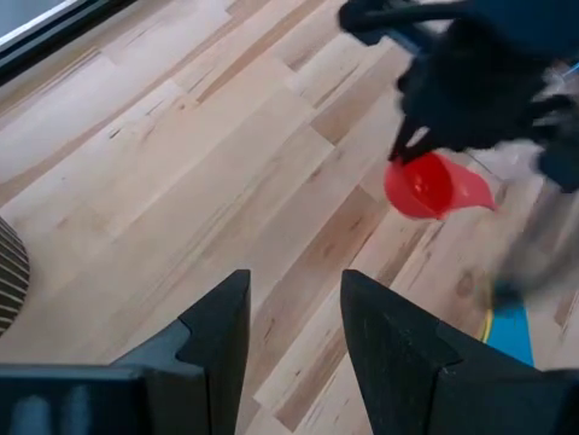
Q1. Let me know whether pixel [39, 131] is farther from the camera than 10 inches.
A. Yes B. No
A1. A

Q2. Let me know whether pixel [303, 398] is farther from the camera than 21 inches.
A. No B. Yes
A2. A

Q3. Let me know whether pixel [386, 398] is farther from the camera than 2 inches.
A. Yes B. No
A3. A

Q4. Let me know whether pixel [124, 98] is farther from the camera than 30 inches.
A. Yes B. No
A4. B

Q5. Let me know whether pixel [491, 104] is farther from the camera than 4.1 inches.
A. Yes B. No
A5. A

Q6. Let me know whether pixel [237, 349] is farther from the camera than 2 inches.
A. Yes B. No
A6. A

